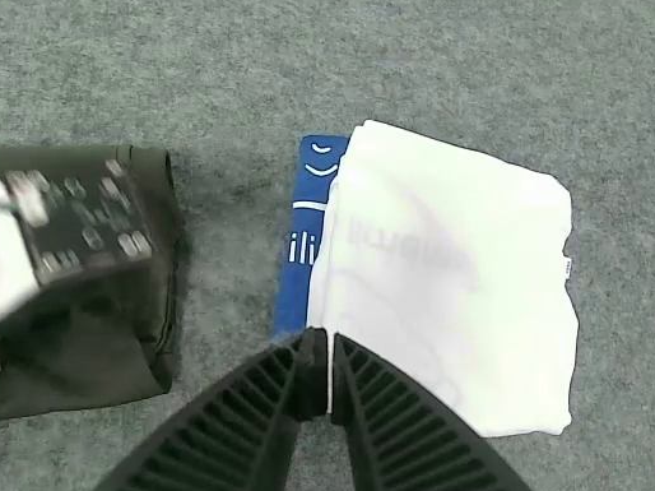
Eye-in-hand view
The distance from the camera to the surface at column 639, row 114 exceeds that to the blue shirt at column 310, row 200 by 11.4 centimetres.
The estimated depth of the surface at column 79, row 61 from the camera is 36.7 centimetres.
Seen from the camera, the white shirt at column 458, row 276 lies at a depth of 31.4 centimetres.
Of the surface at column 151, row 38 and the surface at column 367, row 361, the camera is farther from the surface at column 151, row 38.
The range from the camera to the surface at column 543, row 84 is 44.8 centimetres.
